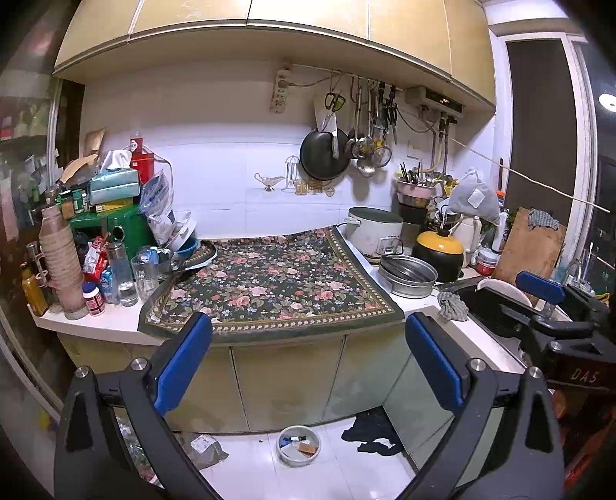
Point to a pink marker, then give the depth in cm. not visible
How far does the floral cloth at pixel 270,284 lie from the point of view of this shot? Give it in cm. 74.5cm
Is it more than 40cm from the camera to the surface at 292,205? True or false? true
